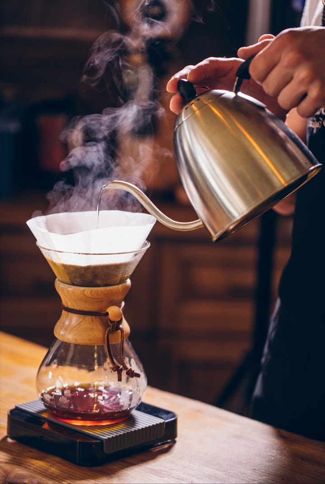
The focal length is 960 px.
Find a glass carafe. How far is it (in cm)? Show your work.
Position in the image: (91, 340)
Endpoints: (90, 424), (93, 254)
Apparent size = sqrt((93 - 90)**2 + (424 - 254)**2) = 170 px
Physical size ~ 20.4 cm
Distance from the camera = focal length * physical size / apparent size = 960 * 20.4 / 170 = 115.2 cm
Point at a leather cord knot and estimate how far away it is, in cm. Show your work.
Position in the image: (111, 329)
Endpoints: (97, 311), (132, 377)
Apparent size = sqrt((132 - 97)**2 + (377 - 311)**2) = 75 px
Physical size ~ 8.9 cm
Distance from the camera = focal length * physical size / apparent size = 960 * 8.9 / 75 = 113.9 cm
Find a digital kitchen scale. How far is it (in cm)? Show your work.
Position in the image: (91, 436)
Endpoints: (7, 430), (176, 435)
Apparent size = sqrt((176 - 7)**2 + (435 - 430)**2) = 169 px
Physical size ~ 20.1 cm
Distance from the camera = focal length * physical size / apparent size = 960 * 20.1 / 169 = 114.2 cm
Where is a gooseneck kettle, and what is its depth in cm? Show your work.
Position in the image: (231, 159)
Endpoints: (150, 212), (285, 125)
Apparent size = sqrt((285 - 150)**2 + (212 - 125)**2) = 161 px
Physical size ~ 17.6 cm
Distance from the camera = focal length * physical size / apparent size = 960 * 17.6 / 161 = 104.9 cm
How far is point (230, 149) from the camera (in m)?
1.031
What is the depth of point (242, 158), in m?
1.023
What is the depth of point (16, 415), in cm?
117.0
